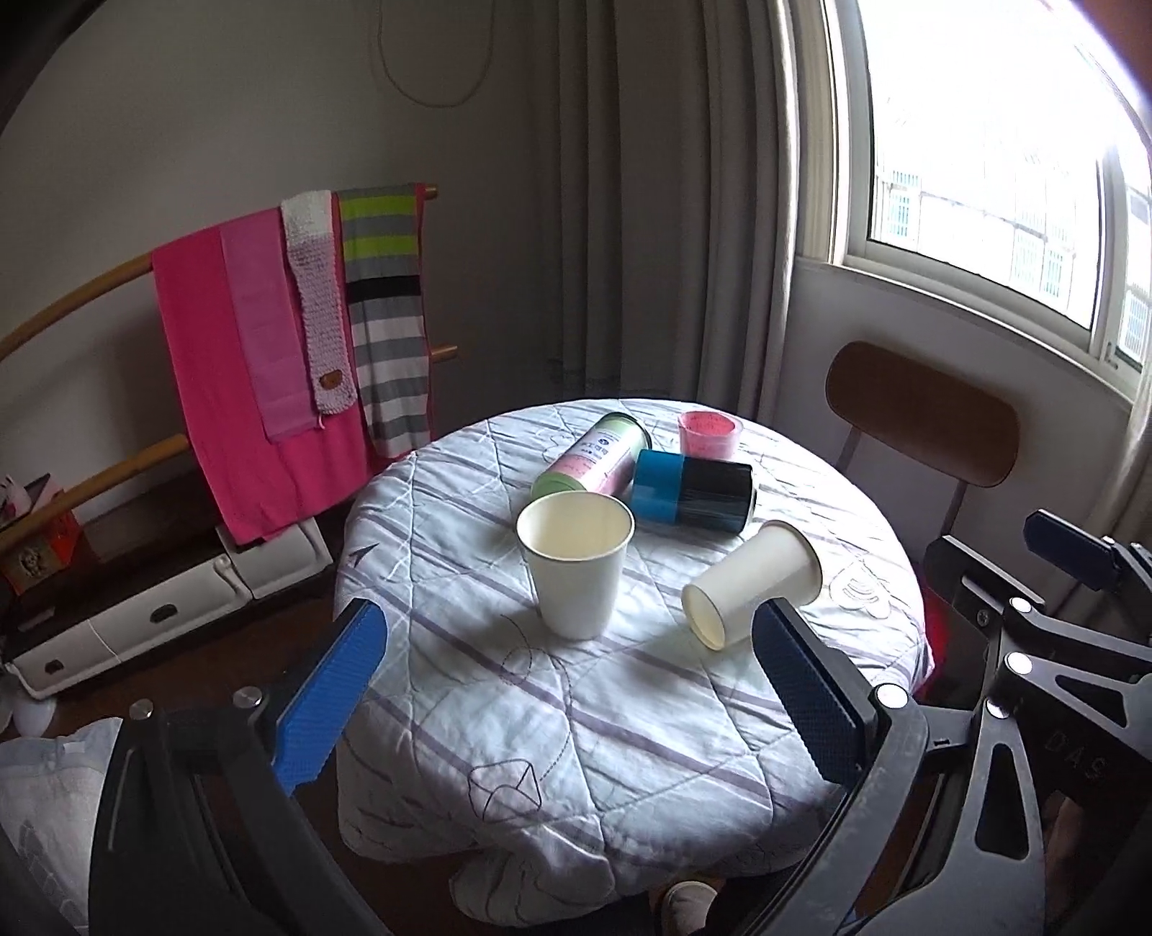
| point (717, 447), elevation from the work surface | 5.0 cm. |
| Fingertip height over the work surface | 16.2 cm. |
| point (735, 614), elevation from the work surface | 4.4 cm. |
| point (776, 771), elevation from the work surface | 0.0 cm. |
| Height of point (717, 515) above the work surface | 2.4 cm. |
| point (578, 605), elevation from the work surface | 4.0 cm. |
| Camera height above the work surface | 26.2 cm. |
